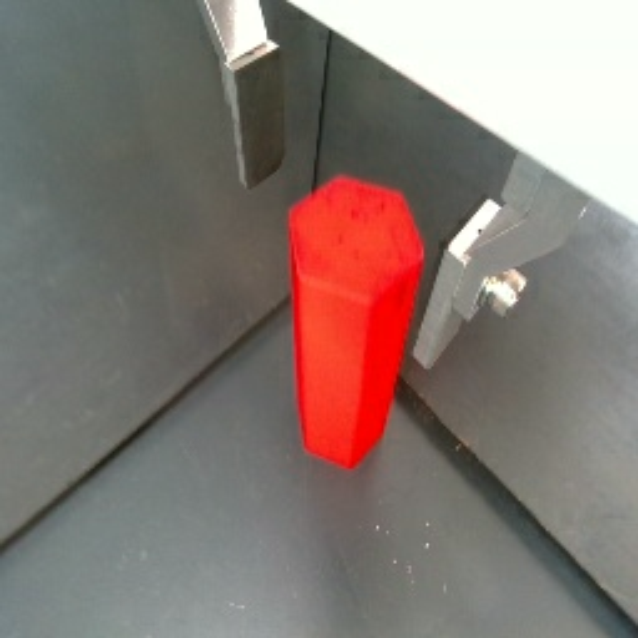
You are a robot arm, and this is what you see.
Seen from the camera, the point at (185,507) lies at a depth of 19.4 centimeters.
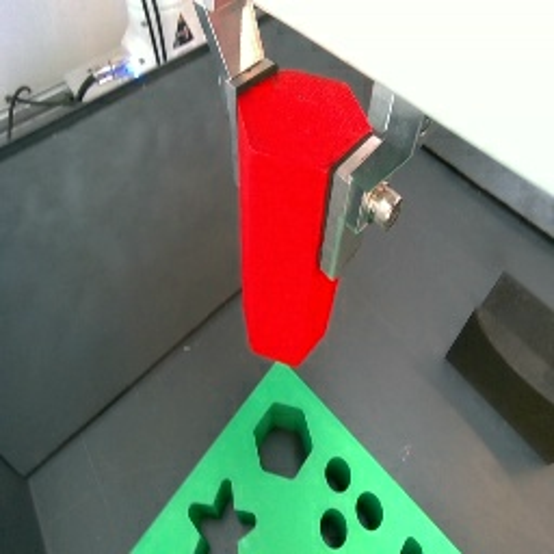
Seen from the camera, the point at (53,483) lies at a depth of 33.7 centimeters.
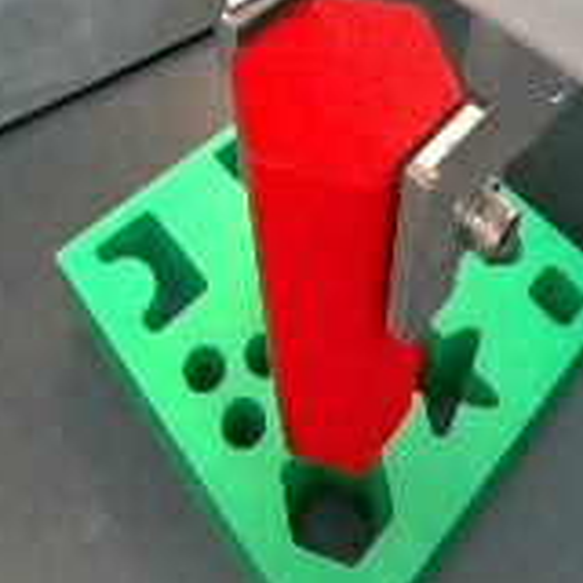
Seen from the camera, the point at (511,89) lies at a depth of 10.0 centimeters.
